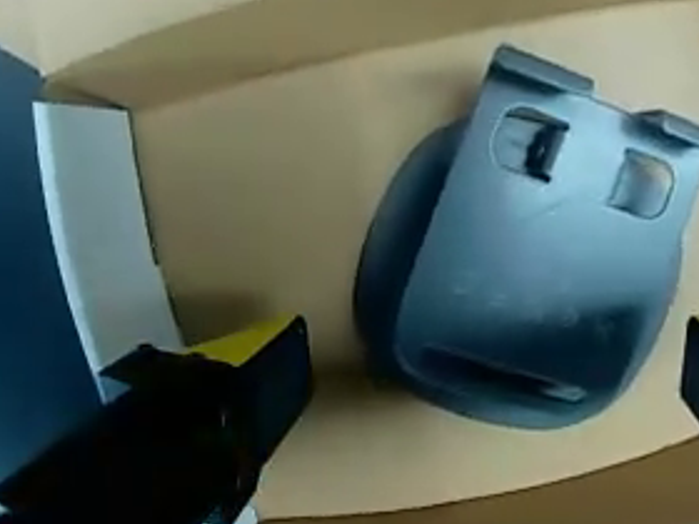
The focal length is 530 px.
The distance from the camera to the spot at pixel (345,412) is 0.158 metres.
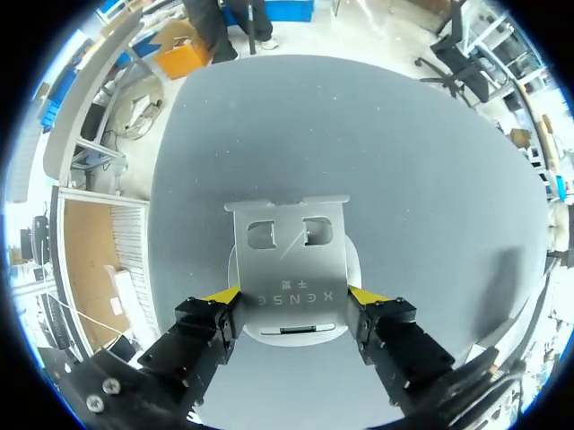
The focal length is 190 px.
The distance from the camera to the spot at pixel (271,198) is 0.173 metres.
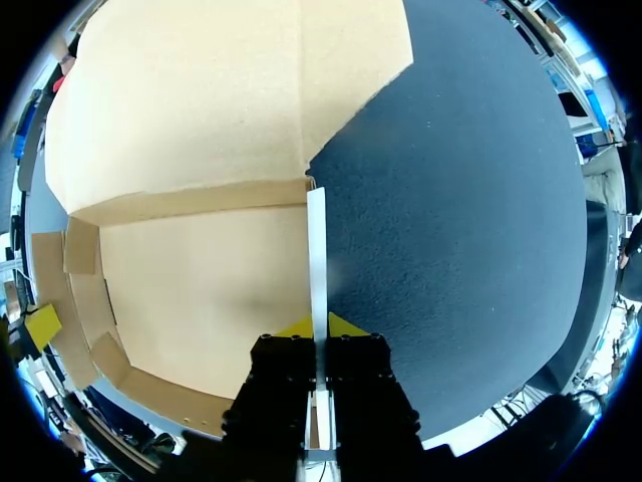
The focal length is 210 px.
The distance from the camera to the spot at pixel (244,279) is 0.109 metres.
